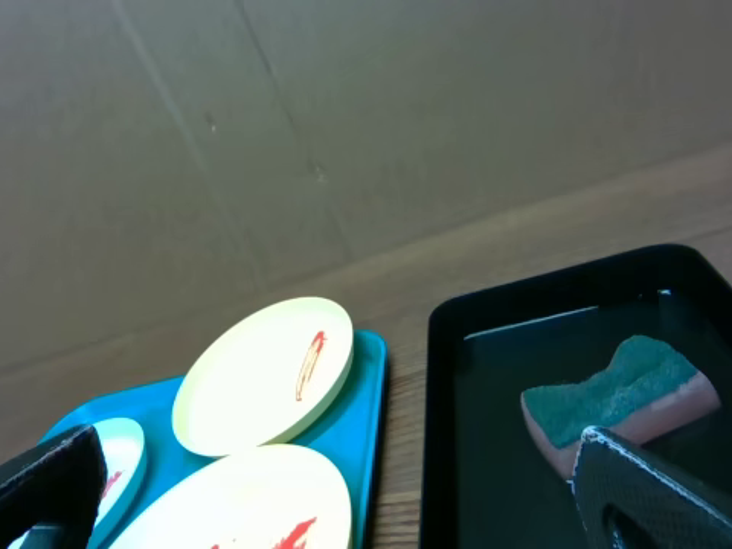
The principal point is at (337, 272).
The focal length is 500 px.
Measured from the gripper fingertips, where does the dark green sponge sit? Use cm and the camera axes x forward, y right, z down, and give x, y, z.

17.9, 17.4, 2.1

